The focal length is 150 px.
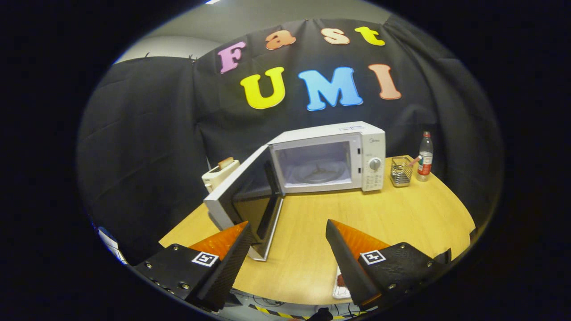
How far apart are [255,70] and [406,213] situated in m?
1.160

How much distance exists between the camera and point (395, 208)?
1.113ft

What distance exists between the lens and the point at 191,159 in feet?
2.826

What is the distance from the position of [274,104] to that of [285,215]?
740 millimetres

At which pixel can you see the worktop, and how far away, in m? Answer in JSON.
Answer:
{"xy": [401, 218], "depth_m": 0.292}

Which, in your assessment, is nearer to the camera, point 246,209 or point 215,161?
point 246,209

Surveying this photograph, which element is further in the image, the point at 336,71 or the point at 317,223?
the point at 336,71

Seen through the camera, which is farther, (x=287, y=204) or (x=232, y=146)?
(x=232, y=146)

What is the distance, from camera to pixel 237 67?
0.765 m

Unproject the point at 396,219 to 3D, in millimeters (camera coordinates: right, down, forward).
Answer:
(297, 169, 300)

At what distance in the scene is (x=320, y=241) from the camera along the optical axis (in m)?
0.325

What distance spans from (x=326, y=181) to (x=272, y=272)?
0.394m

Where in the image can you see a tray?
(341, 285)

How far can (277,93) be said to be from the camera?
80.3 cm

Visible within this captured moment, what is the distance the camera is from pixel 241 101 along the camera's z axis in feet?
2.817

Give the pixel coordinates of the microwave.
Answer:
[330, 156]

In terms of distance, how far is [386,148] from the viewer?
2.417 ft

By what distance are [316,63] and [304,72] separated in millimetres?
110

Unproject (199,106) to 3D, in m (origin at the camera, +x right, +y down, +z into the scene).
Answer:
(-0.685, -0.519, 0.869)

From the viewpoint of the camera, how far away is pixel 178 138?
0.763 m
